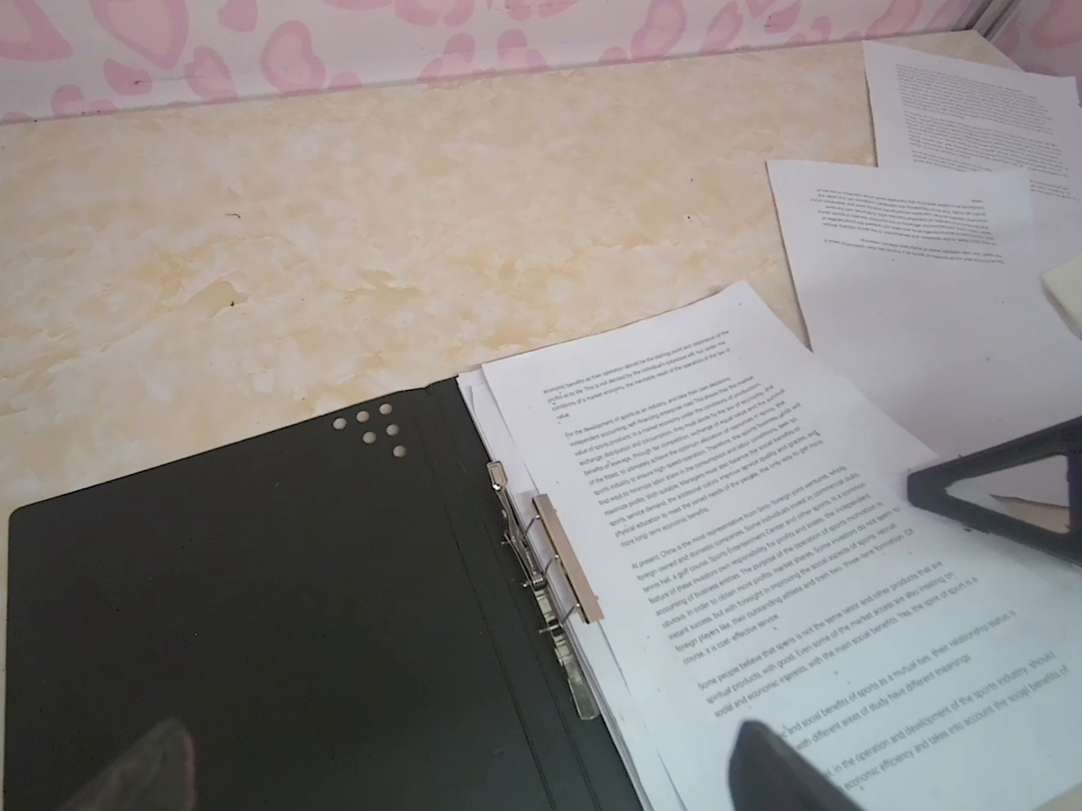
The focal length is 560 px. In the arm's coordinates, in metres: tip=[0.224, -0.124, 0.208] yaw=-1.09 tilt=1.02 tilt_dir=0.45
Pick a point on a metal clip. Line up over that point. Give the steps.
Metal clip: pixel (568, 560)
Spot straight below the gripper: (426, 789)
Offset right in the picture ≈ 0.071 m
Offset up in the picture ≈ 0.095 m
Picture right, in the arm's axes = (cos(yaw), sin(yaw)) = (cos(-1.09), sin(-1.09)) = (0.462, -0.887)
Picture up, in the arm's axes = (-sin(yaw), cos(yaw)) = (0.887, 0.462)
Move = offset right × picture right + offset up × picture up = 0.071 × (0.462, -0.887) + 0.095 × (0.887, 0.462) = (0.117, -0.019) m
Target = tip + move = (0.224, -0.124) + (0.117, -0.019) = (0.341, -0.143) m
Length of the move = √(0.117² + (-0.019)²) = 0.119 m
Lined up already (within 0.02 m)? 0.119 ≥ 0.02, so no
